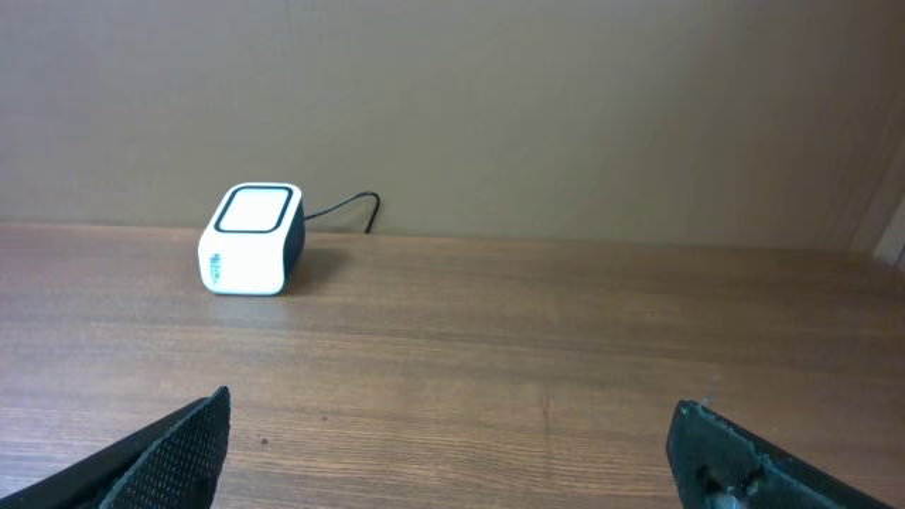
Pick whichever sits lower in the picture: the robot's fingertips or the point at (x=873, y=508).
The point at (x=873, y=508) is lower in the picture.
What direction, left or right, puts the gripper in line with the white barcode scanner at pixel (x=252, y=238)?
The white barcode scanner at pixel (x=252, y=238)? left.
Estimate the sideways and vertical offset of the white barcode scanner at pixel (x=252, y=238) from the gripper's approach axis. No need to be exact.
It's 21 cm left and 11 cm down.
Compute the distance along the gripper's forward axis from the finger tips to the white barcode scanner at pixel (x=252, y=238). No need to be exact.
Around 36 cm to go.
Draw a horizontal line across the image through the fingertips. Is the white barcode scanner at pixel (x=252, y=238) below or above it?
In the image, the white barcode scanner at pixel (x=252, y=238) is above the fingertips.
